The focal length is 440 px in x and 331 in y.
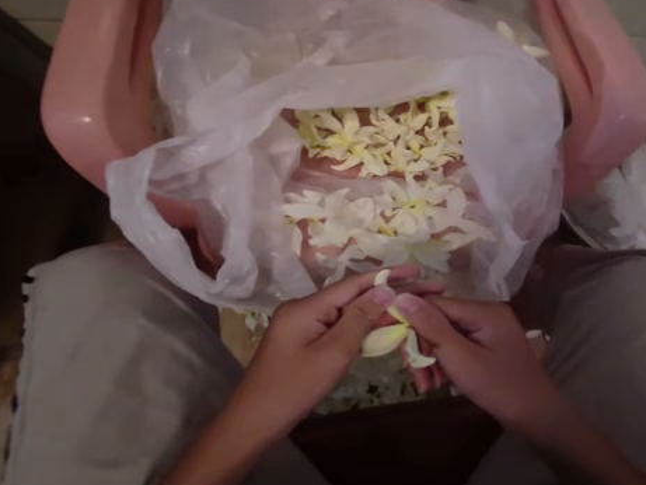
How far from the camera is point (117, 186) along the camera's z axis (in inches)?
15.21

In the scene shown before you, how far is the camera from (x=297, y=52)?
0.473 metres

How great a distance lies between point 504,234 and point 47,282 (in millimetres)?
388

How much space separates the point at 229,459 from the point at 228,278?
0.577 ft

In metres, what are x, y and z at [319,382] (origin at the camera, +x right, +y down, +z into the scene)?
(0.001, 0.108, 0.289)

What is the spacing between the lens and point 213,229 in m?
0.471

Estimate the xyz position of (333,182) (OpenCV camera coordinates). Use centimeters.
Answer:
(1.2, -9.1, 50.3)

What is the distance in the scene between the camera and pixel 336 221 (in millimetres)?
459

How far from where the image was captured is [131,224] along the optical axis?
39.2 centimetres

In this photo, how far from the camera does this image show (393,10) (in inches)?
16.25

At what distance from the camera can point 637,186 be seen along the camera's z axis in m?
0.798

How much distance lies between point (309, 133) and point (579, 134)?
31.8cm

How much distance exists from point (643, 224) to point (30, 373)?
102.3cm

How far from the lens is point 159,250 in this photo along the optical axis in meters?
0.401

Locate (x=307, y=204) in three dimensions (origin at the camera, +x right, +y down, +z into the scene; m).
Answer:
(-0.015, -0.052, 0.456)

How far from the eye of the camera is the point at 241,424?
0.293 m
